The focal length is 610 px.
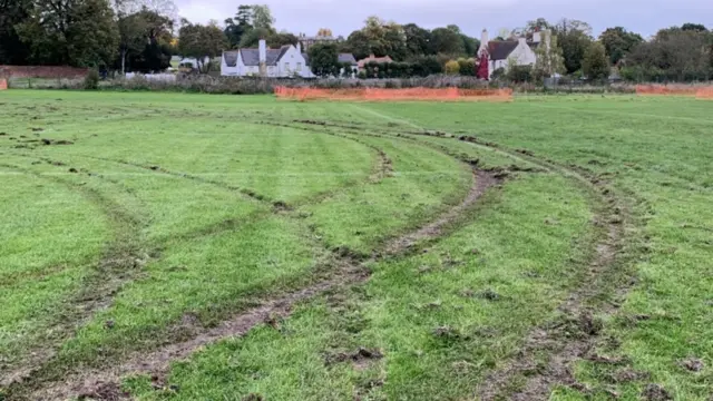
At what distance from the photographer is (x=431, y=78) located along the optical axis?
59625mm

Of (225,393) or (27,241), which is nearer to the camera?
(225,393)

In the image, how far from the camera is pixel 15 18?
7862 centimetres

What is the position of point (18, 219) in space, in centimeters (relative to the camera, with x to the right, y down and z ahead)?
(-468, 27, 845)

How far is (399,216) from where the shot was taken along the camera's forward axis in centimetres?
912

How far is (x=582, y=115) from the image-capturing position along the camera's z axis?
94.7ft

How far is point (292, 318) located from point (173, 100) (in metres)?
38.0

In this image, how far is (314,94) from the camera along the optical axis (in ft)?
166

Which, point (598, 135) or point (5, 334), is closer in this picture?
point (5, 334)

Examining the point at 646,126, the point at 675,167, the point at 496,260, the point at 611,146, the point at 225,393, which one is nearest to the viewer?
the point at 225,393

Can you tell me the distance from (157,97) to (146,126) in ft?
79.5

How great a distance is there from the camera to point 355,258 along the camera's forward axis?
7.16m

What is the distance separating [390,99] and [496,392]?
141 ft

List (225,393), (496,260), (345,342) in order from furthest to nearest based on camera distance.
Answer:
(496,260), (345,342), (225,393)

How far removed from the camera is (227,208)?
9.42 meters

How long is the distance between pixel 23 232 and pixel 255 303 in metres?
3.94

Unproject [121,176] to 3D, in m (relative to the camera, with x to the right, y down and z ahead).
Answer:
(-4.63, -0.47, 12.04)

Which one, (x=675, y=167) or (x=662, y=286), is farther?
(x=675, y=167)

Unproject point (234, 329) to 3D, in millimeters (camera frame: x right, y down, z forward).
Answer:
(-1045, 1102, 5227)

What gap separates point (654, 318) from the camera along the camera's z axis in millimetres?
5406

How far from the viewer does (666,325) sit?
525cm

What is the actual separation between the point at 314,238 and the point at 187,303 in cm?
253

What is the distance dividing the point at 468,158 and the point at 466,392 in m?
11.3
